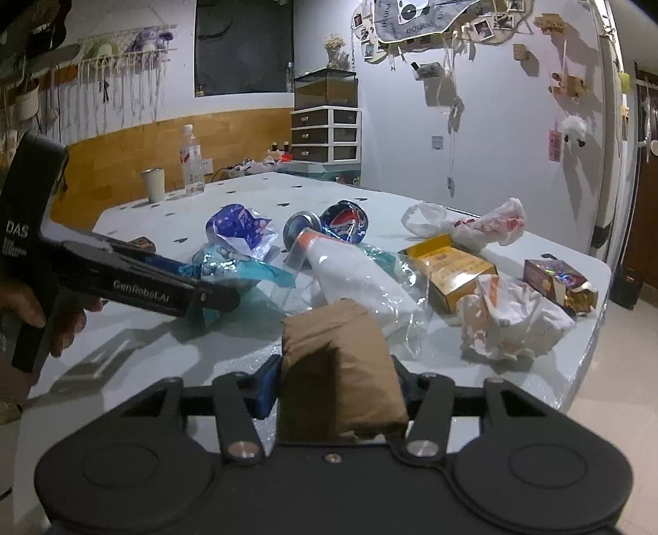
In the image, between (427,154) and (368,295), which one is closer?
(368,295)

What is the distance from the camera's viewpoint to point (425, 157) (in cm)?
117.2

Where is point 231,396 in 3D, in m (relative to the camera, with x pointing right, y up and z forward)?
(-0.030, -0.031, 0.078)

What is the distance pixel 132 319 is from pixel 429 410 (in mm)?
293

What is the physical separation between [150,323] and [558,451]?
0.993 ft

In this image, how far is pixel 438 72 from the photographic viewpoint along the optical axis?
0.930 meters

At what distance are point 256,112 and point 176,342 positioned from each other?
69.54 inches

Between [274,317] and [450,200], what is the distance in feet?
3.578

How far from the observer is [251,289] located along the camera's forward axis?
22.5 cm

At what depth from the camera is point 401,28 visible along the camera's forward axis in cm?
95.3

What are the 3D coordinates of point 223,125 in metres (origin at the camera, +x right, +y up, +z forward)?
(-0.649, 0.914, 1.491)

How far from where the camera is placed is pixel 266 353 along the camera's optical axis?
0.215m

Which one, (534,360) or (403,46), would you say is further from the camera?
(403,46)

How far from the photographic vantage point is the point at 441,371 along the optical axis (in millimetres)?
192

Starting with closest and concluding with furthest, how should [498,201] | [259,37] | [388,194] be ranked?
[388,194]
[498,201]
[259,37]

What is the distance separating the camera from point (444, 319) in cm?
24.5

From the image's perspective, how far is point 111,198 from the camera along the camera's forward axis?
1.256 m

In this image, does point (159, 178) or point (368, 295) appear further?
point (159, 178)

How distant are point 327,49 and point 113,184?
131.9 centimetres

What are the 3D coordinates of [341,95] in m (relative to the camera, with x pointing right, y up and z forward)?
(0.022, 0.929, 1.290)

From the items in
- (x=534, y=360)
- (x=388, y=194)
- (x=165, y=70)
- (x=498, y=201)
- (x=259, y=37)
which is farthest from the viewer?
(x=259, y=37)

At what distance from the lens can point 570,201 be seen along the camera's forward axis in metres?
0.740

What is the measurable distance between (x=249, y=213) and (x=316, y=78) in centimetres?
127.6
